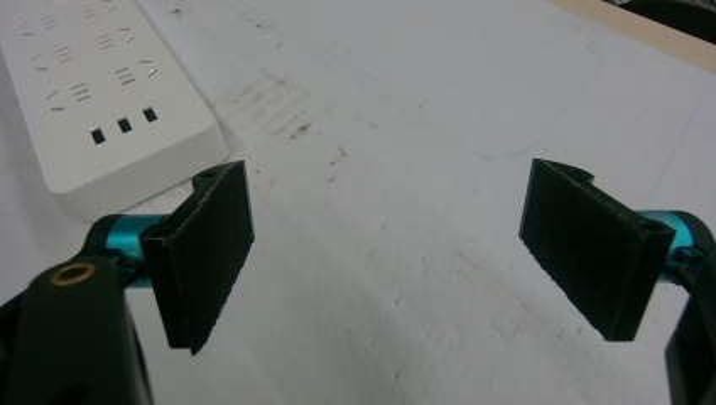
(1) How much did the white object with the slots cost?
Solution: Can't tell from the photo
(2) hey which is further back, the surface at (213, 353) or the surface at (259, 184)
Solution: the surface at (259, 184)
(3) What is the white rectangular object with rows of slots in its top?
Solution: It is a power strip with several sockets and USB ports.
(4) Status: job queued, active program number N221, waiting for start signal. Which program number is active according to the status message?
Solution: N221
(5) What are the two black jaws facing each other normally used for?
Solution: Gripping and holding objects
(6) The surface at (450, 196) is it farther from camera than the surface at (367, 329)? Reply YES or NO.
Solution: YES
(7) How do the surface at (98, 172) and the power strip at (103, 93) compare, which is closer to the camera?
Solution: the surface at (98, 172)
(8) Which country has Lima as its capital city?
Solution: Lima is the capital of Peru.
